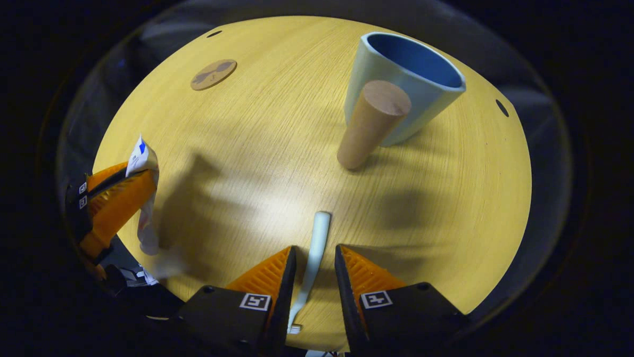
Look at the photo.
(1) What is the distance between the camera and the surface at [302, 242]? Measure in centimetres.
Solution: 13.8 cm
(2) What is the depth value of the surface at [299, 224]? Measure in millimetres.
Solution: 141 mm
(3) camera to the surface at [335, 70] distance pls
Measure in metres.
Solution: 0.176 m
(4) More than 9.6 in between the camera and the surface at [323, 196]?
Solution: no
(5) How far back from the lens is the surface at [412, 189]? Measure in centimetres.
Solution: 14.7 cm
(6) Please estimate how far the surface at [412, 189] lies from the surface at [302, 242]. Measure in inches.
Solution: 4.6 in
